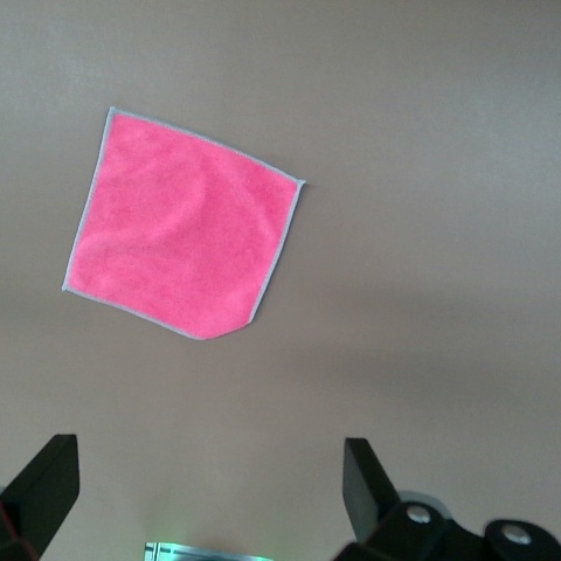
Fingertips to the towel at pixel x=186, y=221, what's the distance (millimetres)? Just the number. 410
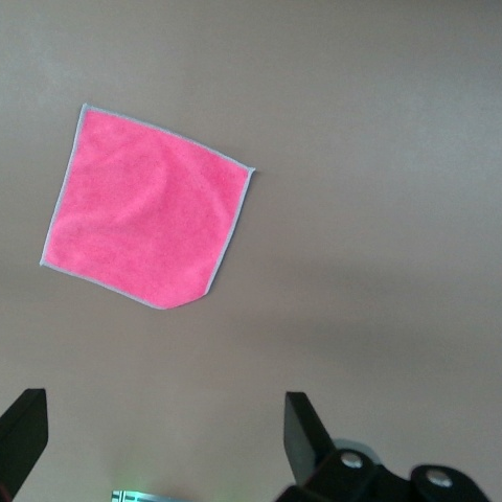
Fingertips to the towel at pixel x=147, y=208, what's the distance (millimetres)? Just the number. 412
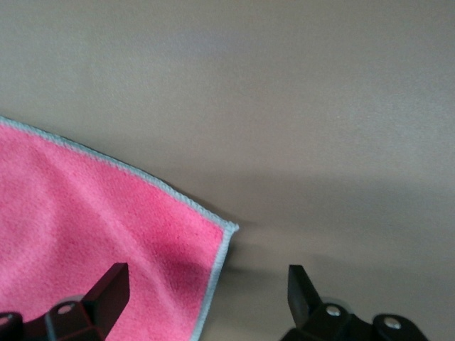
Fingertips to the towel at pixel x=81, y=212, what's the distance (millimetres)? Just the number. 92
